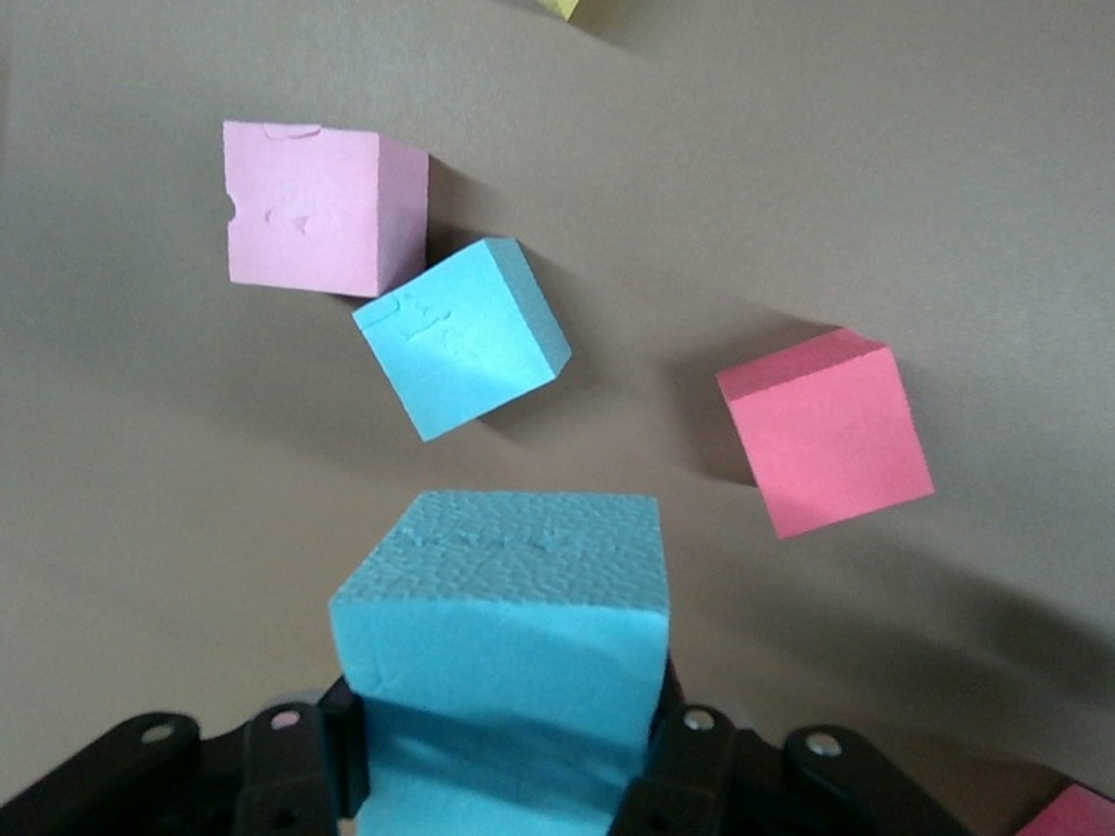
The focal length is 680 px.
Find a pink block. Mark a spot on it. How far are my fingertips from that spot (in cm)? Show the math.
Where the fingertips would meet: pixel (520, 680), depth ≈ 16.4 cm
Pink block: pixel (819, 408), depth ≈ 24.6 cm
Forward = object depth - fingertip depth = 24.6 - 16.4 = 8.2 cm
Right of the fingertips ≈ 10.4 cm
Down from the fingertips ≈ -6.8 cm
Straight-line distance = √(forward² + right² + down²) = √(8.2² + 10.4² + (-6.8)²) = 14.9 cm
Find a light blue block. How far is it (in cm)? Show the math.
Position in the image: (466, 338)
Edge pixels: (430, 269), (498, 405)
Size in pixels = √((498 - 430)² + (405 - 269)²) = 152 px
Physical size ≈ 5.7 cm
Depth = focal length · physical size / size in pixels = 680 · 5.7 / 152 = 25.5 cm
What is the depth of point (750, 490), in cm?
32.0
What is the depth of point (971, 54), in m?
0.261
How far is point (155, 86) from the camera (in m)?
0.310
